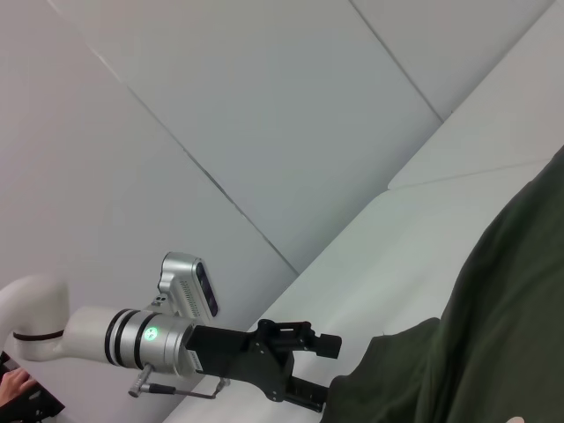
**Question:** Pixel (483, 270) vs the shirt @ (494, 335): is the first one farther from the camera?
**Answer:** yes

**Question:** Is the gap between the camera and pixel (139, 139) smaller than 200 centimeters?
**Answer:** yes

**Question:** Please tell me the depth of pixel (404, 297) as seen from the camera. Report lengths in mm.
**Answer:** 581 millimeters

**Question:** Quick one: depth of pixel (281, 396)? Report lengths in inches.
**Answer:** 20.1 inches

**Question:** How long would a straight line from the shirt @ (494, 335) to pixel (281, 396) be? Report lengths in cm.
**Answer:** 21.4 centimeters

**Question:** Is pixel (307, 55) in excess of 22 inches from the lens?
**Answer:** yes

